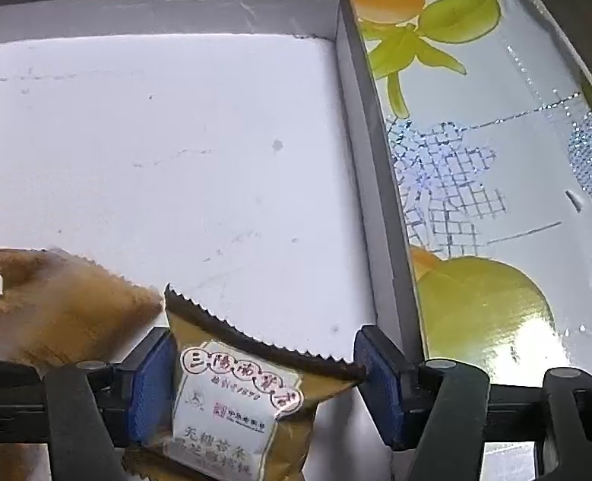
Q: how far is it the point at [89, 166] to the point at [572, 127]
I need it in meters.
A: The point at [89, 166] and the point at [572, 127] sit about 0.215 meters from each other.
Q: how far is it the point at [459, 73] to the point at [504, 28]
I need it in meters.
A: The point at [459, 73] and the point at [504, 28] sit about 0.043 meters from each other.
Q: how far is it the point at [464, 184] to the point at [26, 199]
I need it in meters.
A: The point at [464, 184] and the point at [26, 199] sit about 0.184 meters from each other.
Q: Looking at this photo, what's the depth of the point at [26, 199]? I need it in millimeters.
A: Along the camera's viewing axis, the point at [26, 199] is 216 millimeters out.
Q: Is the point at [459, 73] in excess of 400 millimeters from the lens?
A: no
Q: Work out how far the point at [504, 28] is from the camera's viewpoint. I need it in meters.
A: Measured from the camera, the point at [504, 28] is 0.277 meters away.
